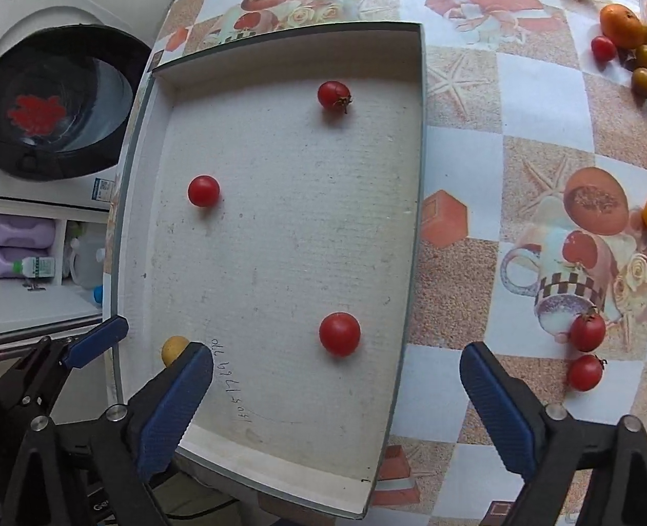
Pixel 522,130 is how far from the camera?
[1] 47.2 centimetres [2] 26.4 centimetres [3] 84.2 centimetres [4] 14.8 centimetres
4
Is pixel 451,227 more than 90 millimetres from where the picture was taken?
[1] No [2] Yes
2
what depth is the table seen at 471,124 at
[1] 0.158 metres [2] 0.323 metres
1
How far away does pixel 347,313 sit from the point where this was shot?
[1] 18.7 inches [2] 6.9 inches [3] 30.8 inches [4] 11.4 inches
2
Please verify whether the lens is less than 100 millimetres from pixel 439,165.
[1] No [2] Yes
1
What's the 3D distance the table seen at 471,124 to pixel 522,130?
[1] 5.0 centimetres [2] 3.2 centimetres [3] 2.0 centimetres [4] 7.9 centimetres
2
